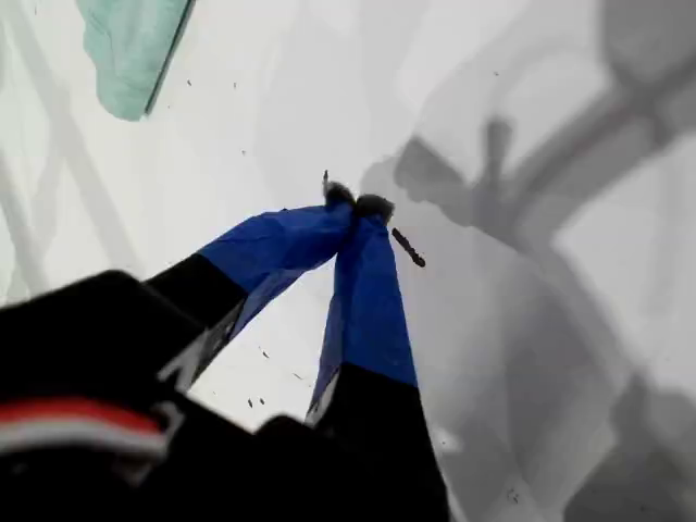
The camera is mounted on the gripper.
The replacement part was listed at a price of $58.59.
1. How much distance separates the camera from the spot at pixel (128, 49) (cm)? A rough figure will do.
Close to 27 centimeters.
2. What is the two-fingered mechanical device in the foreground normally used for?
Grasping and holding objects
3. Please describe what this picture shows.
A black gripper with blue-covered fingers and dark tips is positioned over a white surface scattered with small dark fragments, with a pale teal item at the upper left and grey shadows on the right.
4. Next: the spot at pixel (154, 191) or the spot at pixel (533, 252), which is closer to the camera?
The spot at pixel (533, 252) is closer to the camera.
5. Give me the range from the camera to the spot at pixel (460, 223). Answer in cm. A rough figure will do.
18 centimeters or so.
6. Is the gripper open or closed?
The gripper is closed, or very nearly so, with its fingertips together.
7. how far apart the spot at pixel (496, 61) and the spot at pixel (128, 49)
Answer in cm. A rough figure will do.
~20 centimeters
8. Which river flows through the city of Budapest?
The Danube
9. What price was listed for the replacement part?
$58.59
